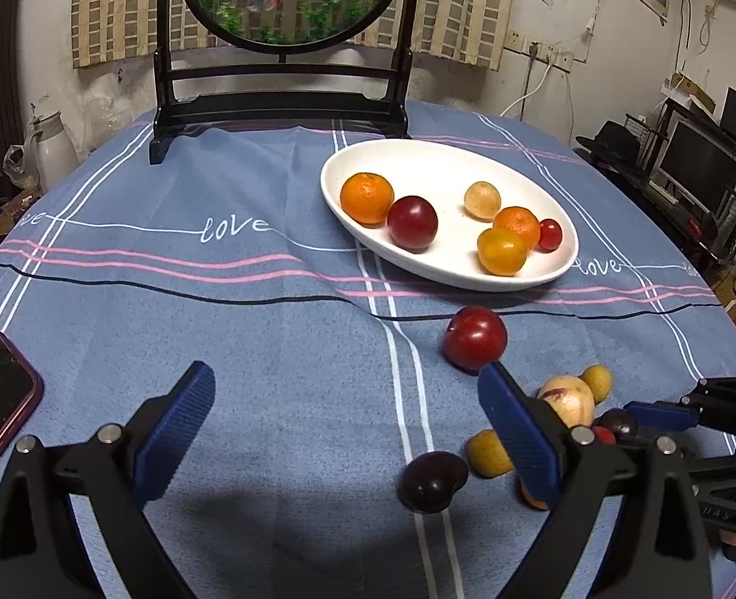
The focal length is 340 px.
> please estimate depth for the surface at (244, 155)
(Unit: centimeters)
approx. 35.1 cm
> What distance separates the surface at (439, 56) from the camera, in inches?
approx. 30.5 in
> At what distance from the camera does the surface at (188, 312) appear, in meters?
approx. 0.198 m
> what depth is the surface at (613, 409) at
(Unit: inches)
approx. 6.6 in
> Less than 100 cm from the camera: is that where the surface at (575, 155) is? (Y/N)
Y
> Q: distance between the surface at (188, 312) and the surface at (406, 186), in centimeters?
approx. 24.9 cm
